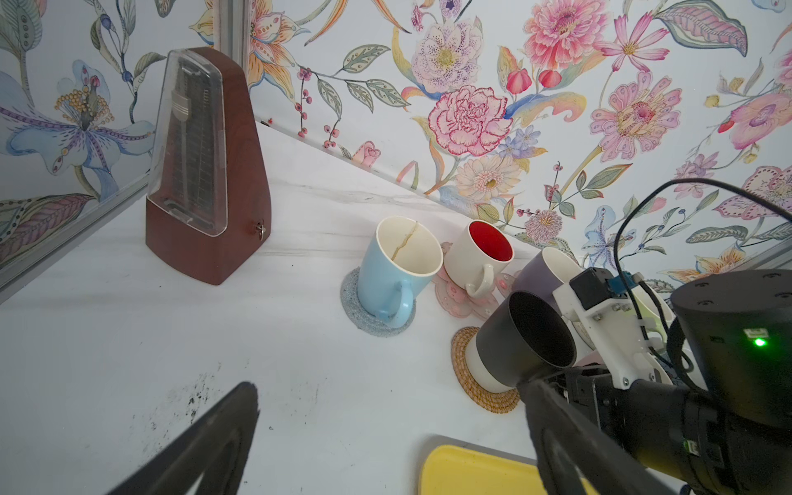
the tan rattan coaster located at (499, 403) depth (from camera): 347 mm
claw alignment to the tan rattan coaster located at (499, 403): 136 mm right and 237 mm down
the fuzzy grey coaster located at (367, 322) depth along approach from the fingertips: 207 mm
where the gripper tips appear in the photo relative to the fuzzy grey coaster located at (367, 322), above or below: below
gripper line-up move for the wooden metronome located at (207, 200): 169 mm left and 3 mm up
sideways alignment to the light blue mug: 5 mm right
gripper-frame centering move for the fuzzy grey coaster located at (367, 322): 28 mm left and 153 mm down
